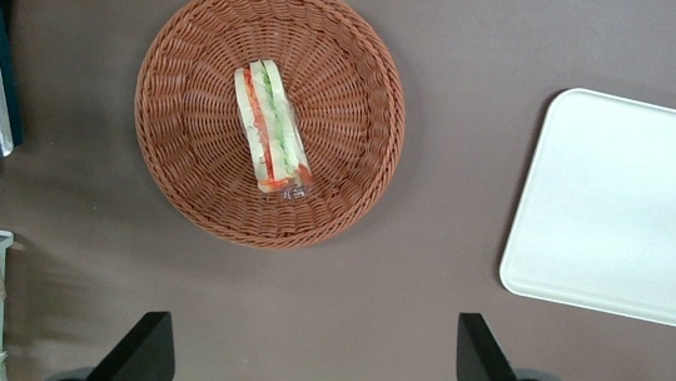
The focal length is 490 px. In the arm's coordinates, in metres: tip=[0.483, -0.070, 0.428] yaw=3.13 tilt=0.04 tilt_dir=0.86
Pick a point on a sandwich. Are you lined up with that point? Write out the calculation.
Sandwich: at (267, 113)
Where the gripper would land: (351, 140)
Offset right in the picture ≈ -0.084 m
Offset up in the picture ≈ 0.038 m
Picture right, in the arm's axes = (cos(yaw), sin(yaw)) = (cos(3.13), sin(3.13)) = (-1.000, 0.012)
Picture up, in the arm's axes = (-sin(yaw), cos(yaw)) = (-0.012, -1.000)
Move = offset right · picture right + offset up · picture up = -0.084 · (-1.000, 0.012) + 0.038 · (-0.012, -1.000) = (0.084, -0.039) m
New position = tip + move = (0.483, -0.070) + (0.084, -0.039) = (0.567, -0.109) m
Distance to move = √(0.084² + (-0.039)²) = 0.093 m
Lined up (within 0.02 m)? 0.093 ≥ 0.02, so no
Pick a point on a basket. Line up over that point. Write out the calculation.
Basket: at (331, 57)
Where the gripper would land: (351, 140)
Offset right in the picture ≈ -0.022 m
Offset up in the picture ≈ 0.096 m
Picture right, in the arm's axes = (cos(yaw), sin(yaw)) = (cos(3.13), sin(3.13)) = (-1.000, 0.012)
Picture up, in the arm's axes = (-sin(yaw), cos(yaw)) = (-0.012, -1.000)
Move = offset right · picture right + offset up · picture up = -0.022 · (-1.000, 0.012) + 0.096 · (-0.012, -1.000) = (0.021, -0.096) m
New position = tip + move = (0.483, -0.070) + (0.021, -0.096) = (0.504, -0.166) m
Distance to move = √(0.021² + (-0.096)²) = 0.098 m
Lined up to begin with (within 0.02 m)? 0.098 ≥ 0.02, so no
